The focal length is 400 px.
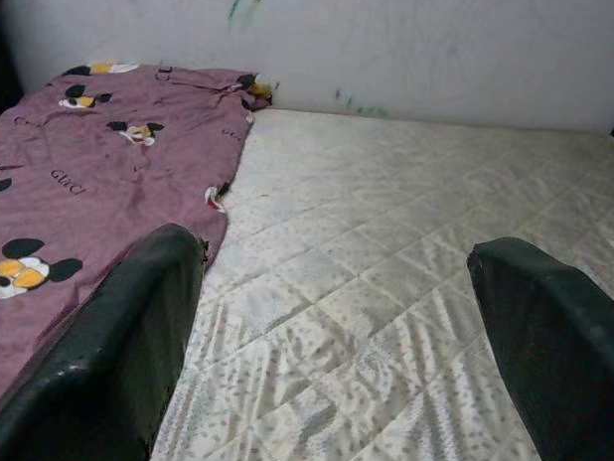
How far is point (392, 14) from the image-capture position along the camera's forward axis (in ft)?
3.575

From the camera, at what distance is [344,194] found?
85.8 cm

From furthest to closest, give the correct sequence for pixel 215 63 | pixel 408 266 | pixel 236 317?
pixel 215 63, pixel 408 266, pixel 236 317

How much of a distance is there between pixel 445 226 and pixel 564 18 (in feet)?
2.441

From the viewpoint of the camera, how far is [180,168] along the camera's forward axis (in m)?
0.852

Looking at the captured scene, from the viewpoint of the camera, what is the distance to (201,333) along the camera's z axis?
541mm

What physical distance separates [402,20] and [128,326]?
1.223 metres

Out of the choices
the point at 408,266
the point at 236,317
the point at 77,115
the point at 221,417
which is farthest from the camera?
the point at 77,115

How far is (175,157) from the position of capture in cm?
88.6

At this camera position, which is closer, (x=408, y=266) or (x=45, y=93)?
(x=408, y=266)

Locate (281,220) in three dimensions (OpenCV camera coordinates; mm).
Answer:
(-48, -20, 765)

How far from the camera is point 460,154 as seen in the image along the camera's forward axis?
41.78 inches

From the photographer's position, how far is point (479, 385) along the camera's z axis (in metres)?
0.508

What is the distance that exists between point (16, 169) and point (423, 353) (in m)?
0.838

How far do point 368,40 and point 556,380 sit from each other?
1.202 metres

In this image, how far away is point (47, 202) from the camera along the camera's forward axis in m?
0.731

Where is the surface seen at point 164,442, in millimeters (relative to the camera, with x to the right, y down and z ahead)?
(-151, 225, 428)

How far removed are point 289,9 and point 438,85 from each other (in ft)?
1.565

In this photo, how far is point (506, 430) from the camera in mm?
463

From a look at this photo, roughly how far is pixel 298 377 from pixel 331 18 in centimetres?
97.2

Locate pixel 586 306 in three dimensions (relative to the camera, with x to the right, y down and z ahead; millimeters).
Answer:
(46, 13, 67)

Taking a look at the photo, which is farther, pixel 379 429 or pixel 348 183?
pixel 348 183

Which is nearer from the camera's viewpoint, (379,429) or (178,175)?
(379,429)
